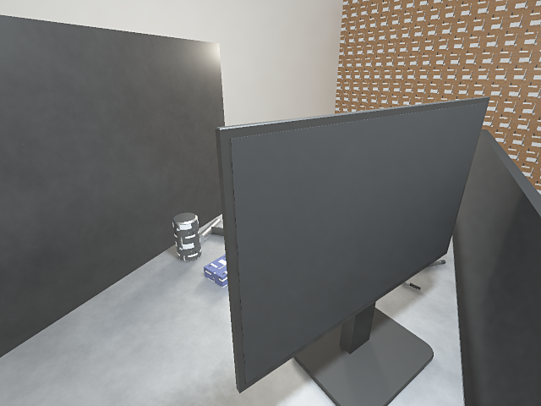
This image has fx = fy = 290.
Question: the camera and pixel (363,352) more than 30 cm apart?
A: No B: Yes
Answer: B

Question: What is the distance between the camera and the can seen at (187,236)?
A: 147.2 cm B: 77.5 cm C: 40.8 cm D: 279.7 cm
Answer: B

Question: From the camera, how far is the monitor seen at (339,238)?
A: 37.2 cm B: 18.9 cm
Answer: A

Question: What's the z-distance of pixel (311,353) from the camera?
A: 52.9 cm B: 36.9 cm C: 17.9 cm D: 25.7 cm
Answer: A

Question: How far back from the lens is pixel (75,356)?
A: 8.7 cm B: 16.0 cm C: 29.4 cm D: 54.0 cm
Answer: D

